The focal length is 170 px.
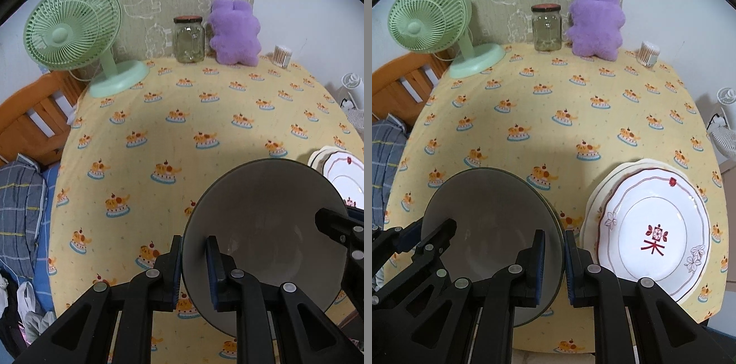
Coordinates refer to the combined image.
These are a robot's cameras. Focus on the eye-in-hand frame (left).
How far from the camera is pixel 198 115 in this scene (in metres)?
0.290

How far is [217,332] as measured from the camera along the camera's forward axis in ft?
0.473

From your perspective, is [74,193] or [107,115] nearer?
[74,193]

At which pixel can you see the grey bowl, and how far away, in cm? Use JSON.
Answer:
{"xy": [264, 224], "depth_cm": 12.3}

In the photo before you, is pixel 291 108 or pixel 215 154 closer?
pixel 215 154

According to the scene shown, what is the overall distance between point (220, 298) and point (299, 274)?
95 mm

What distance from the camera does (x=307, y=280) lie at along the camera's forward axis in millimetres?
94

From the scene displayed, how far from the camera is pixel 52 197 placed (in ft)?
1.944

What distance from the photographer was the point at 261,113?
0.935 ft

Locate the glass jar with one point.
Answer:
[189, 39]

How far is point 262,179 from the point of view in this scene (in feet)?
0.372

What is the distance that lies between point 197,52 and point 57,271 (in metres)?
0.560

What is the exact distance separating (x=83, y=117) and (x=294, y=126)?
444 mm

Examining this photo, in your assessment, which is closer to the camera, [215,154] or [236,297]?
[236,297]

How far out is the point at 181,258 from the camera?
94mm

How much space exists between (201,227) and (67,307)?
25.1 centimetres

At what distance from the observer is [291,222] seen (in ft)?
0.382

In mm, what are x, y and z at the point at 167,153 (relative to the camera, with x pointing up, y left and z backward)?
(44, 23, -259)

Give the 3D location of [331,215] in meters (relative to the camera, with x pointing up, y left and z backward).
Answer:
(-0.021, -0.102, -0.083)
